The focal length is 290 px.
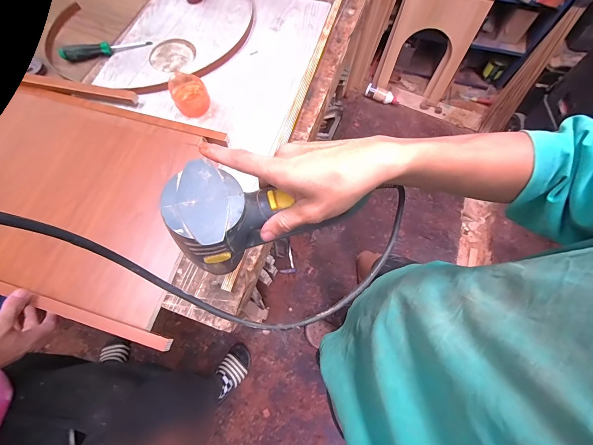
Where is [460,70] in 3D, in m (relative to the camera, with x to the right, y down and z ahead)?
(0.961, -0.891, 1.682)

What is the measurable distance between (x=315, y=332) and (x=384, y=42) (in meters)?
1.599

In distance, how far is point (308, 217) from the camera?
261mm

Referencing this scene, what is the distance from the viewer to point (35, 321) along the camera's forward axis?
0.482 m

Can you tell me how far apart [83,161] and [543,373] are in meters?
0.752

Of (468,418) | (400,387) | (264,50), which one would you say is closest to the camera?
(468,418)

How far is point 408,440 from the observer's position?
0.243m

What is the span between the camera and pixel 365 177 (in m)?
0.241

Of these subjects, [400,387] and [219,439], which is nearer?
[400,387]

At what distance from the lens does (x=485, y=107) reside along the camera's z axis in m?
1.646

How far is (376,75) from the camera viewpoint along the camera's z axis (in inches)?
68.58

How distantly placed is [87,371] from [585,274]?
863 mm

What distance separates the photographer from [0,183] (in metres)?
0.561

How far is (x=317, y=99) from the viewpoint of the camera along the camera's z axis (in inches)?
26.14

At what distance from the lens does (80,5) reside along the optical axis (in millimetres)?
758

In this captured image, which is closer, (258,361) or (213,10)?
(213,10)

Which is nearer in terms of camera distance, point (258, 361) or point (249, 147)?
point (249, 147)

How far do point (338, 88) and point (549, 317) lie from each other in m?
0.914

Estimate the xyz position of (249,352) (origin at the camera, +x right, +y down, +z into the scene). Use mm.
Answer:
(-199, 556, 1224)

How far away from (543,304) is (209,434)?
1.264 metres

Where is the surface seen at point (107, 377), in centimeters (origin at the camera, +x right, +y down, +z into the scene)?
(-43.5, 35.6, 66.1)

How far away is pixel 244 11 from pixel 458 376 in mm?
897

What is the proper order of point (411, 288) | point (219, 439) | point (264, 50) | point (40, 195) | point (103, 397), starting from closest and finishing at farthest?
1. point (411, 288)
2. point (40, 195)
3. point (103, 397)
4. point (264, 50)
5. point (219, 439)
